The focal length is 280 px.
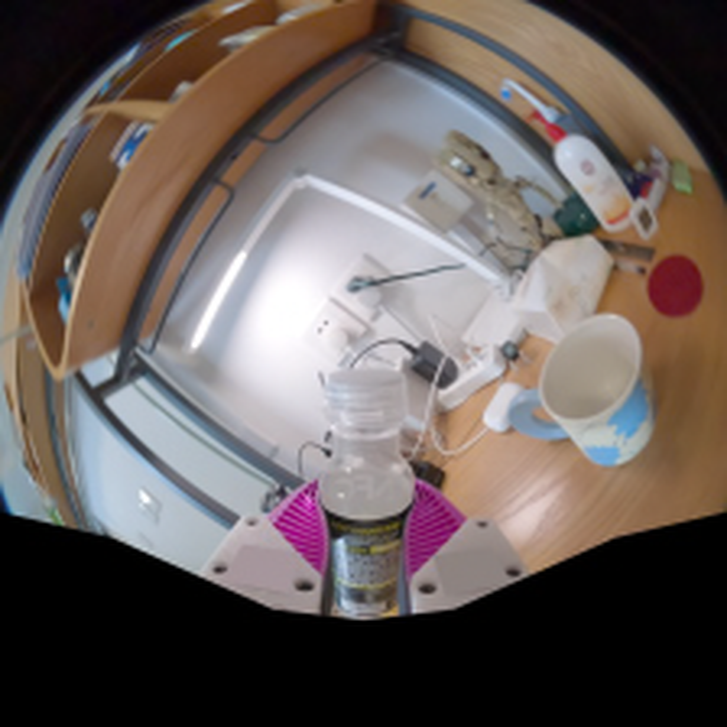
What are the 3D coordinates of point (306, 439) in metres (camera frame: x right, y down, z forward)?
(-0.116, 0.154, 0.541)

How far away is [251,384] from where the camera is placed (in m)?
0.51

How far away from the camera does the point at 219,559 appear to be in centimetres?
6.1

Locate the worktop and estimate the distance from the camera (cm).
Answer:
[488, 407], 30.2 cm

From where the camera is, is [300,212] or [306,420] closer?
[300,212]

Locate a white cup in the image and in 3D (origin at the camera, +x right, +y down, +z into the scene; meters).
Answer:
(592,384), at (0.171, 0.017, 0.161)

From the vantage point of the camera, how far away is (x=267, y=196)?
0.42 m

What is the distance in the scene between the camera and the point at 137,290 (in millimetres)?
334

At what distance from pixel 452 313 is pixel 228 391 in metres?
0.45

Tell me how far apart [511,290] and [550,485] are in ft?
0.98

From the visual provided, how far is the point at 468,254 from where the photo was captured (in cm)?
37.3

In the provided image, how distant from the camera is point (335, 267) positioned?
0.46 m

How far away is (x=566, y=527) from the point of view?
13.1 cm

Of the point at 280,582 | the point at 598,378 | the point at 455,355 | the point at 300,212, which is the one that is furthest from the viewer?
the point at 455,355

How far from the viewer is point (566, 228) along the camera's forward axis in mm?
321

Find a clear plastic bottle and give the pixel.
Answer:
(368, 455)

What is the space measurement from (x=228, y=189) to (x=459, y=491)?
19.01 inches

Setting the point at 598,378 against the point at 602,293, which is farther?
the point at 602,293

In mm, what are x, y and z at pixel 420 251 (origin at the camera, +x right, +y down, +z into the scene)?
(93, -186, 447)

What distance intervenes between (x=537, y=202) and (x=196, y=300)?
69.4 centimetres
